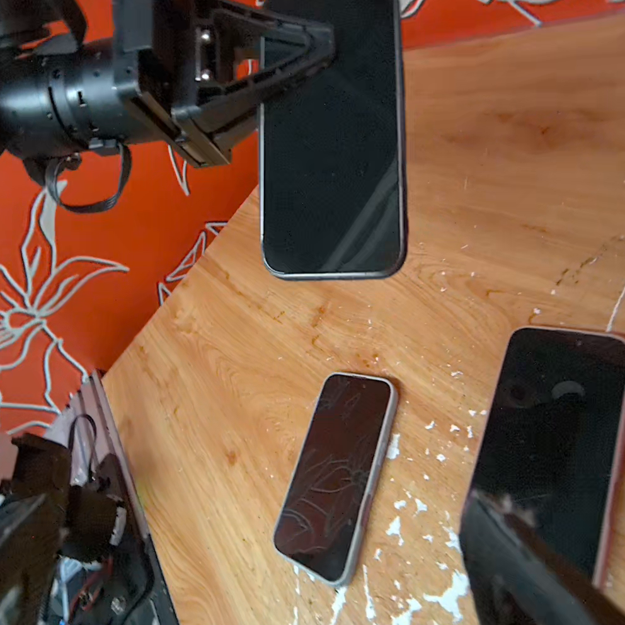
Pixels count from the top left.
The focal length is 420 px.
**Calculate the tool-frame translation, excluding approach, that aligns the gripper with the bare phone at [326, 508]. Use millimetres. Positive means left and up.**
-55, -218

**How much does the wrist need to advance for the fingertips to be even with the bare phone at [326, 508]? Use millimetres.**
159

